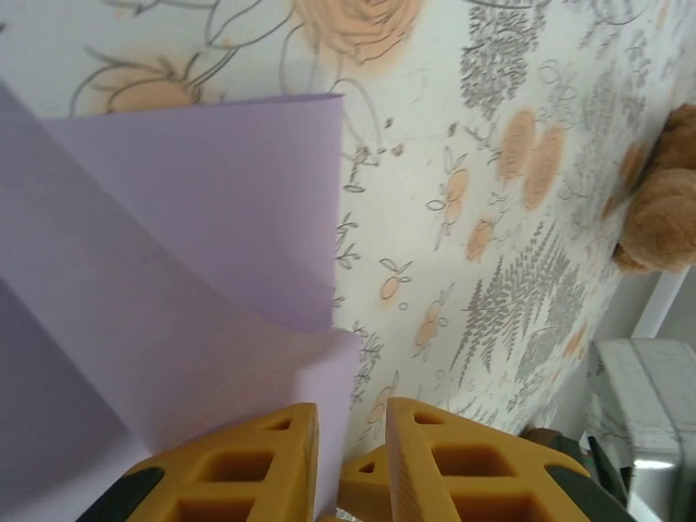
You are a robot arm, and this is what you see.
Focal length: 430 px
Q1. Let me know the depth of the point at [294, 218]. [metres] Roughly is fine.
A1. 0.10 metres

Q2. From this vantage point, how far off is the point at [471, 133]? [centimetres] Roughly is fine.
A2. 14 centimetres

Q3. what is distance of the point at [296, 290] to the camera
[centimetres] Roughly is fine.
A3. 11 centimetres

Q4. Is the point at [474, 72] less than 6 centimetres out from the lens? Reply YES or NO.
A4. NO

